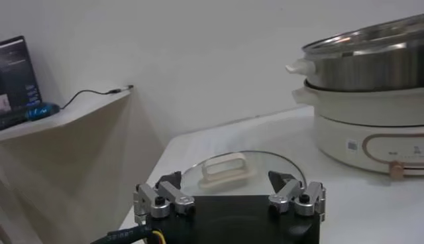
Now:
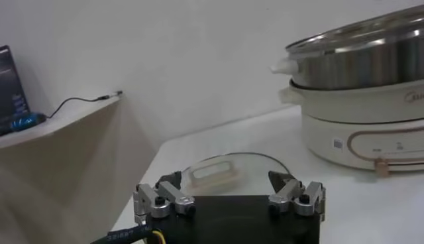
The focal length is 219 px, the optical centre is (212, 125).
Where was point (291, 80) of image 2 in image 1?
[306, 81]
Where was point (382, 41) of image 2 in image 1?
[402, 45]
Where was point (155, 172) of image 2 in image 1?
[163, 170]
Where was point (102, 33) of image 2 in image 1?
[116, 27]
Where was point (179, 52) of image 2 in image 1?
[191, 49]
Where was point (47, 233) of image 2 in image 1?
[53, 222]
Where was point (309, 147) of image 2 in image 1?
[320, 148]
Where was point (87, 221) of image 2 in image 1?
[93, 213]
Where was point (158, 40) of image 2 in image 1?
[171, 36]
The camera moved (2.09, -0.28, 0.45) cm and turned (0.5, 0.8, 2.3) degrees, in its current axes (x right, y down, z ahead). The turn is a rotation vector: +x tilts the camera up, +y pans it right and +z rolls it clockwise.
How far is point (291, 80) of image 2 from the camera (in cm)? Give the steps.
Match in image 1: (306, 81)
Lens distortion: small
With the camera's turn undone = (306, 81) rotated by (-0.5, -0.8, -2.3) degrees = (300, 80)
Shift in x = 300 - 291 = 9 px, too small to triangulate
Depth ~ 45.8 cm
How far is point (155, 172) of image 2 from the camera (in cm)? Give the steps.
Match in image 1: (163, 170)
Lens distortion: small
With the camera's turn undone = (163, 170) rotated by (-0.5, -0.8, -2.3) degrees = (162, 174)
Shift in x = 162 - 155 = 7 px, too small to triangulate
Depth ~ 59.4 cm
